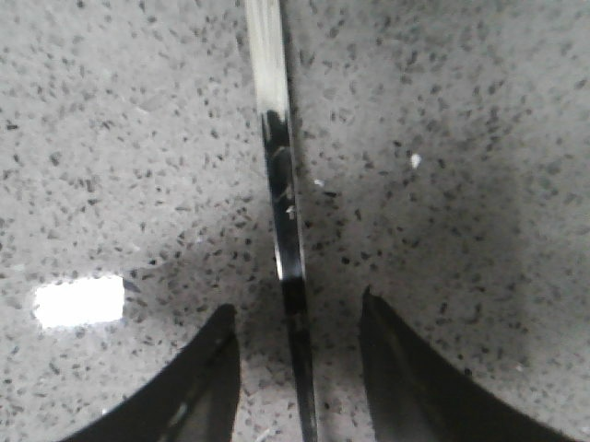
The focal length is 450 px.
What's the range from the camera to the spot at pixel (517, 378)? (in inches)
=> about 5.2in
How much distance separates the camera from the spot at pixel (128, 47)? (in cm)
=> about 12.0cm
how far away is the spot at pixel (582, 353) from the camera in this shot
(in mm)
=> about 132mm
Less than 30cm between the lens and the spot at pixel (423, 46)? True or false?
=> true
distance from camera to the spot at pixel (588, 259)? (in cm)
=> about 12.9cm
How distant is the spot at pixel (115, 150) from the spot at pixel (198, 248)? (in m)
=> about 0.035m
